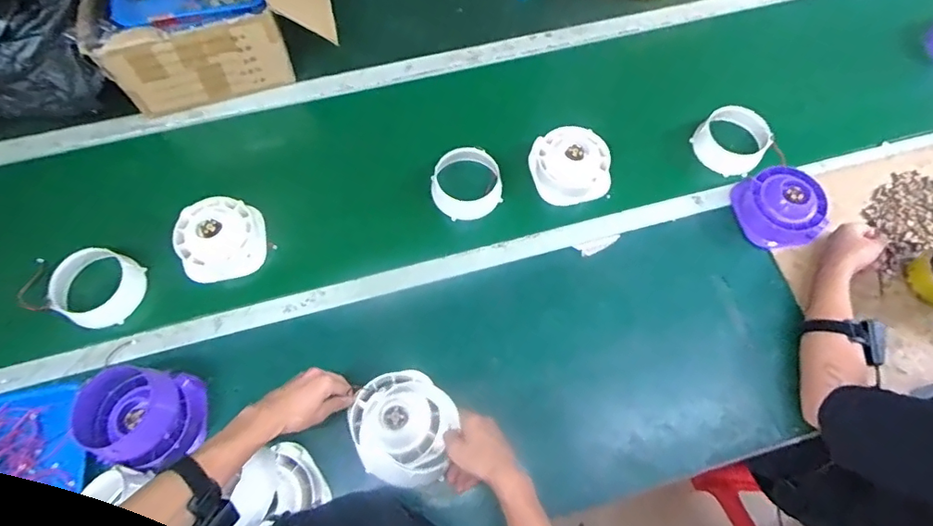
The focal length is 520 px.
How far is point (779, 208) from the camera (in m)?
0.866
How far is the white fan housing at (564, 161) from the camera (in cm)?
94.0
